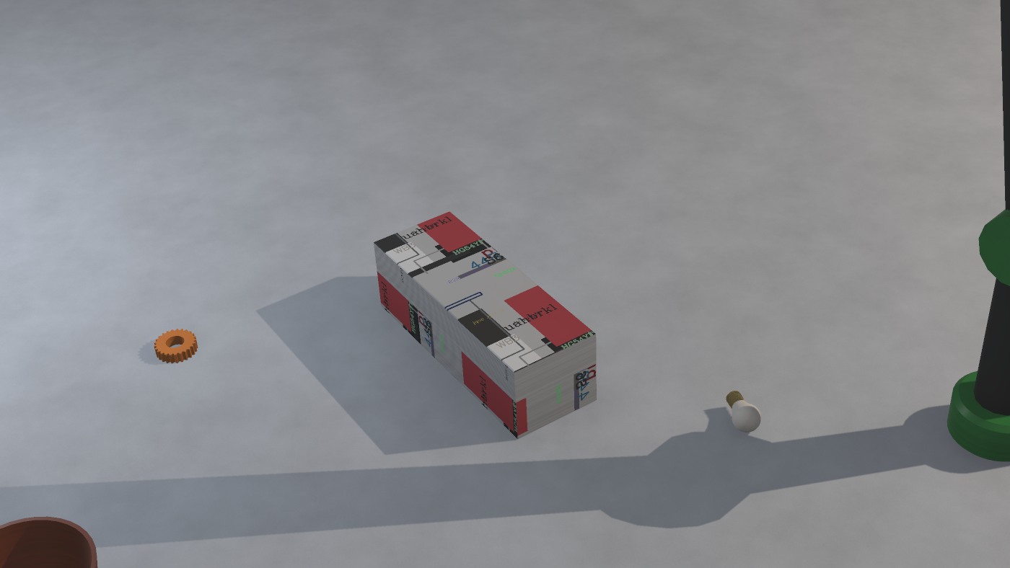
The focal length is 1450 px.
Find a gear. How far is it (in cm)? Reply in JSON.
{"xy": [177, 352], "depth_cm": 117.0}
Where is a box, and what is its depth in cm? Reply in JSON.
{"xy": [487, 324], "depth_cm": 108.8}
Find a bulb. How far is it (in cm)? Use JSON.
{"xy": [743, 413], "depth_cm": 106.7}
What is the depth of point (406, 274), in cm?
114.7
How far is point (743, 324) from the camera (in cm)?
118.0
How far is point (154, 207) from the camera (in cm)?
135.7
